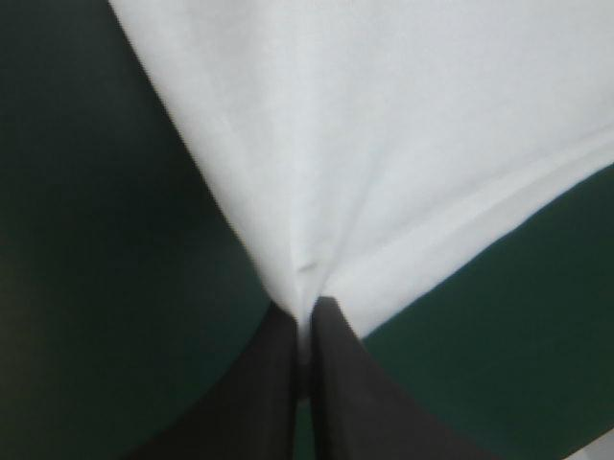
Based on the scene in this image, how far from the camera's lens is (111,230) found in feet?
0.764

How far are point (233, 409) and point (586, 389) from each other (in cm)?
34.2

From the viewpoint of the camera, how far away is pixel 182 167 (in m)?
0.239

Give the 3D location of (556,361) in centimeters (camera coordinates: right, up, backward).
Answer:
(16.8, -10.3, -31.7)

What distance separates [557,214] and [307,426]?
0.195 metres

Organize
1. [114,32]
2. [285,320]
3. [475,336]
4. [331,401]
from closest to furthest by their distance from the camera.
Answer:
[331,401] → [285,320] → [114,32] → [475,336]

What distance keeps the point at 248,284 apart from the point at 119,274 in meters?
0.065

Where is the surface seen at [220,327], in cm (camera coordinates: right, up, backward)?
(-4.4, -6.4, -25.3)

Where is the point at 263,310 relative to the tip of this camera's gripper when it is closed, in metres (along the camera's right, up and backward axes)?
(-0.023, -0.025, -0.137)

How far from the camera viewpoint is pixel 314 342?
9.9cm

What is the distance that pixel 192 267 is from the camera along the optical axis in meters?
0.246

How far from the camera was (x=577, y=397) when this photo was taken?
326 mm

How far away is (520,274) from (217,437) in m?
0.278

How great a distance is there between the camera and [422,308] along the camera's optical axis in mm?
282

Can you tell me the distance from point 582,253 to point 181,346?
25.9cm

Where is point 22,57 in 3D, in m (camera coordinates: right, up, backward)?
(-0.126, 0.067, -0.215)

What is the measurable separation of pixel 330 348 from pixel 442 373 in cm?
23.3

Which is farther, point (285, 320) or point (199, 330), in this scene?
point (199, 330)

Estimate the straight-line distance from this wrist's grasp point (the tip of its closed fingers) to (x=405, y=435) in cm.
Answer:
5.8

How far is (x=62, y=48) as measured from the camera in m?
0.220

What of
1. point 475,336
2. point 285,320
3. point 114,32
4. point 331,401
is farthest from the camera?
point 475,336

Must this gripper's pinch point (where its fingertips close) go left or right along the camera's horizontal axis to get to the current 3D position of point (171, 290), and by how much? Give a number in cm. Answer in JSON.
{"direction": "left", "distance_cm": 6.9}

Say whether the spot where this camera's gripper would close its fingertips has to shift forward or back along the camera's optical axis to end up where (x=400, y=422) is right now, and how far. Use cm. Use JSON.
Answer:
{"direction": "back", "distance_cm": 5.3}

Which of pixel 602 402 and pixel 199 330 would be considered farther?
pixel 602 402

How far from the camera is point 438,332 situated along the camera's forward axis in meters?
0.291

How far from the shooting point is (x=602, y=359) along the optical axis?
32.9cm

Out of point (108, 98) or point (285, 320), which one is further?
point (108, 98)
